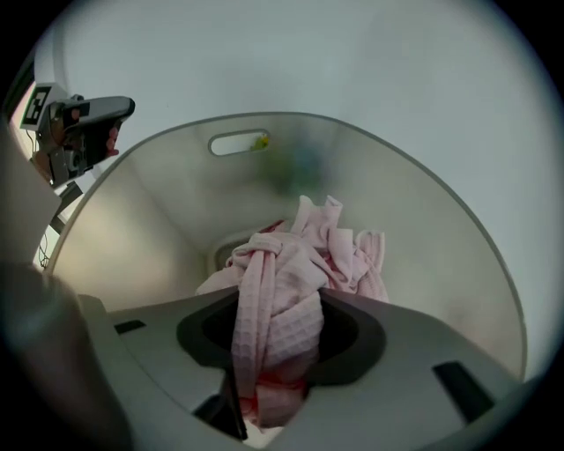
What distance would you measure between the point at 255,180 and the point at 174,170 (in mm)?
125

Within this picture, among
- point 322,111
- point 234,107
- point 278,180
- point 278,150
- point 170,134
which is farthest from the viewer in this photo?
point 322,111

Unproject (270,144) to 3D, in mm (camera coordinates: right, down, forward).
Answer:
(-18, -119, 184)

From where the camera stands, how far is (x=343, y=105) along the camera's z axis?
33.7 centimetres

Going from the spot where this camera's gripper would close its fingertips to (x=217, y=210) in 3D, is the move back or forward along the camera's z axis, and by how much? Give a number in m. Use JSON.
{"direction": "forward", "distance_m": 0.120}

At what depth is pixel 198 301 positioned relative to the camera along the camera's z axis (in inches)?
2.39

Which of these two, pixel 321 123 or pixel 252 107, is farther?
pixel 252 107

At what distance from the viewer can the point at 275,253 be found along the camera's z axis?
91mm

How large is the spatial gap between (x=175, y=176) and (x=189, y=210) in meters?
0.064

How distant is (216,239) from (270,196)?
147mm

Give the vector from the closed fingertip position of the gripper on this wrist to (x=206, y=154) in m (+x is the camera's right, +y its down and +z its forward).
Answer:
(-0.097, -0.148, 0.052)

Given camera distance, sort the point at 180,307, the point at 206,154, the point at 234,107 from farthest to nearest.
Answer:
the point at 234,107 > the point at 206,154 > the point at 180,307

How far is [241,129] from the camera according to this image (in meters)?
0.152

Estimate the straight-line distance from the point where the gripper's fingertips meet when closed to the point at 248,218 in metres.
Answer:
0.189

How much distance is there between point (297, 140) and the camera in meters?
0.190

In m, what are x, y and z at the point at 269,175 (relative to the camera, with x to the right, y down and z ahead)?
(-0.023, -0.082, 0.224)

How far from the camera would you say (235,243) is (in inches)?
11.29

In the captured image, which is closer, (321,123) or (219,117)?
(219,117)

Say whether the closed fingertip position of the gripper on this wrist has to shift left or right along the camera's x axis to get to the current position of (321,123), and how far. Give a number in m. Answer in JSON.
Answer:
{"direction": "right", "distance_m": 0.063}

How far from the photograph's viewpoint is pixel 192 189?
18.1 centimetres

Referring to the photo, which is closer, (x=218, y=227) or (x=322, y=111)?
(x=218, y=227)

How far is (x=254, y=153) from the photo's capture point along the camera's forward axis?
18.7 cm

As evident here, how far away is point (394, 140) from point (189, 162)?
452 millimetres

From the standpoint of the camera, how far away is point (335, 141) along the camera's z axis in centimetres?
16.6

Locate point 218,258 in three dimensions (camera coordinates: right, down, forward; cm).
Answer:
(-13.8, 7.8, 27.2)

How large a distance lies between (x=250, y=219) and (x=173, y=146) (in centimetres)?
18.8

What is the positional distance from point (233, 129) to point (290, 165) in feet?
0.355
